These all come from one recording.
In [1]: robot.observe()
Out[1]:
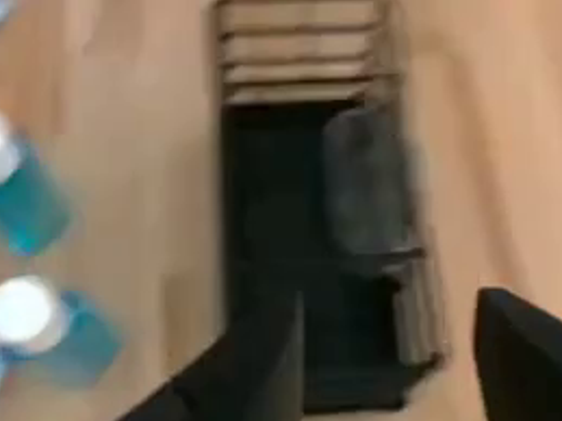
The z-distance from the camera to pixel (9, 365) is 33 centimeters.
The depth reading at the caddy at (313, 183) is 35 centimeters.
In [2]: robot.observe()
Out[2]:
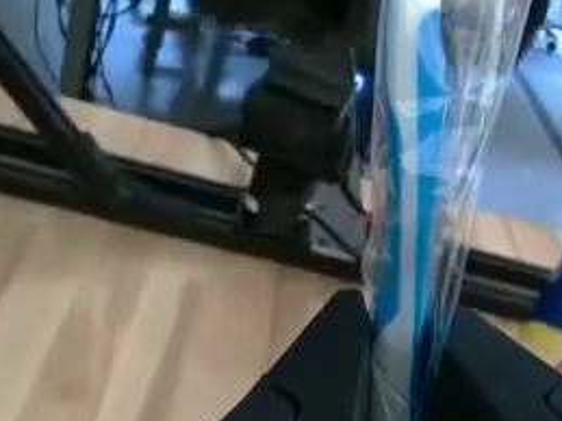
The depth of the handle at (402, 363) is 9 centimeters.
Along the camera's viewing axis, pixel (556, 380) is 7 centimeters out.
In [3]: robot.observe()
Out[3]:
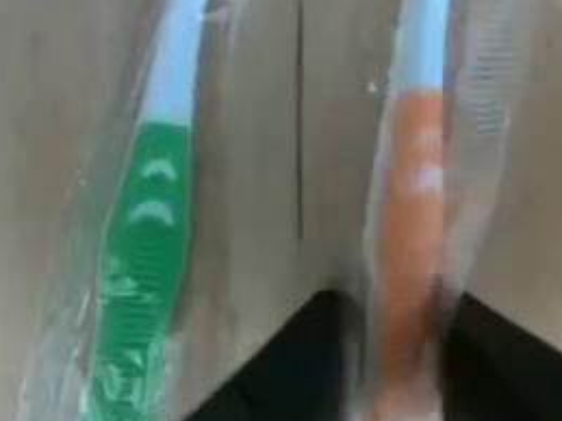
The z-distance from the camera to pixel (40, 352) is 11 centimeters.
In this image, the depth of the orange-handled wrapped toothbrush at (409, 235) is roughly 9 centimeters.
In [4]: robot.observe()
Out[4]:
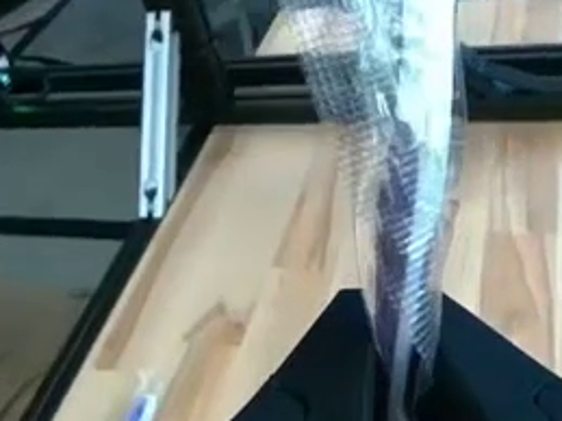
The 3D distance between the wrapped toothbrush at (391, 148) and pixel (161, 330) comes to 38 centimeters.
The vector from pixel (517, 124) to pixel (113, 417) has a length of 33 centimeters.
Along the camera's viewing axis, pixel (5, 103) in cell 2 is 68 centimeters out.
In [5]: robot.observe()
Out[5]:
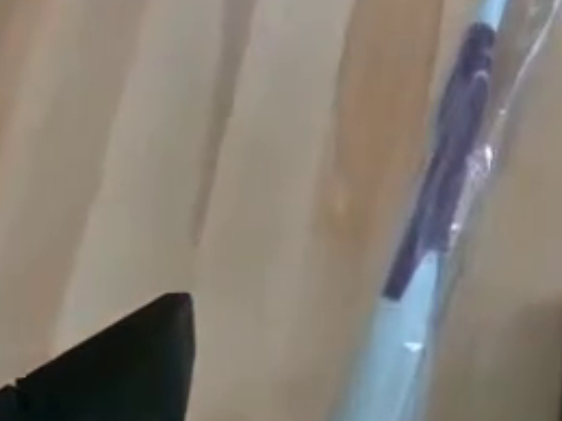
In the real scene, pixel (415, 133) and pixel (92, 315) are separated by 16 centimeters, point to point.
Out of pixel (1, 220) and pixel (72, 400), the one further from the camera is pixel (1, 220).
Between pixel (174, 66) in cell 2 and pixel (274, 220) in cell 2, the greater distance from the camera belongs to pixel (174, 66) in cell 2.
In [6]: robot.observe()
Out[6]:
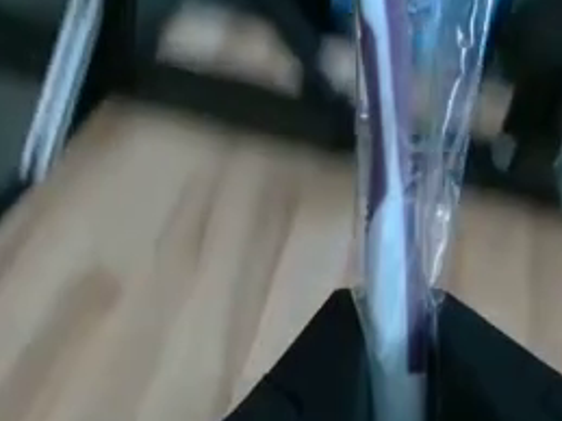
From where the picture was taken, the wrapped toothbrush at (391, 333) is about 9 centimeters away.
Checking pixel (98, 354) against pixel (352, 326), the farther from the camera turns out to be pixel (98, 354).
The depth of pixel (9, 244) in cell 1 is 35 centimeters.
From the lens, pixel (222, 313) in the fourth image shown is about 44 centimeters away.
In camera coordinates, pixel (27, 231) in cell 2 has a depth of 55 centimeters.
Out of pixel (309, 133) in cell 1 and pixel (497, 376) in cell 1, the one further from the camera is pixel (309, 133) in cell 1.
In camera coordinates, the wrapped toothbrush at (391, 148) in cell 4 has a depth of 9 centimeters.
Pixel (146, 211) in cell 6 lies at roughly 52 centimeters from the camera.
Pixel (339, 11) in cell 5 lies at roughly 33 centimeters from the camera.
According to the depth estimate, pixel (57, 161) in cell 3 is 10 centimeters from the camera.
